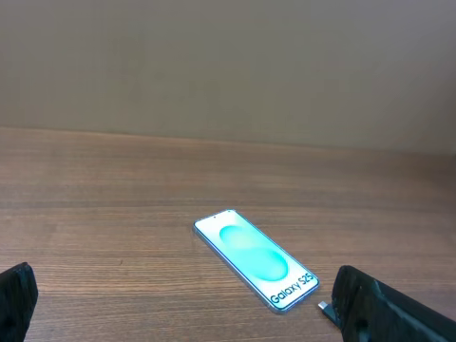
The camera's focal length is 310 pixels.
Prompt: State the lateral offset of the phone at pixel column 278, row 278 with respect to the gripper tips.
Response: 3.7 inches to the right.

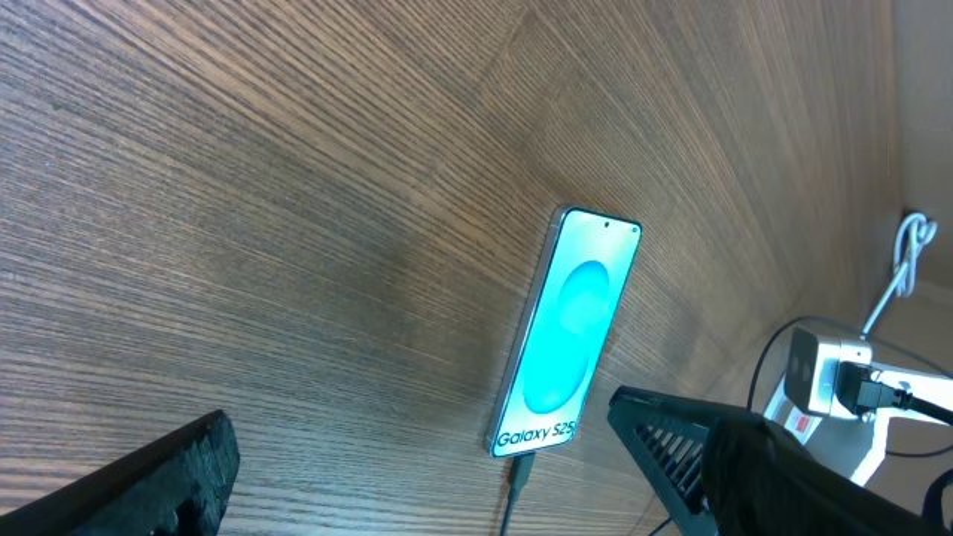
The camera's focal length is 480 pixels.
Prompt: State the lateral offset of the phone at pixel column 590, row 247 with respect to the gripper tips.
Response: 2.4 inches to the right.

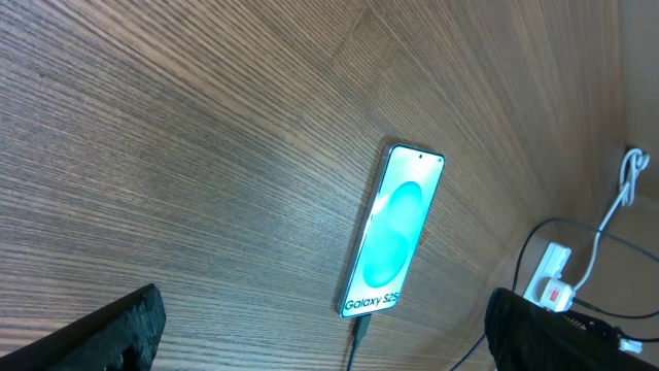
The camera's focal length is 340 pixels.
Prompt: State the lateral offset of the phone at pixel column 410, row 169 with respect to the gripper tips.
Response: 2.4 inches to the right.

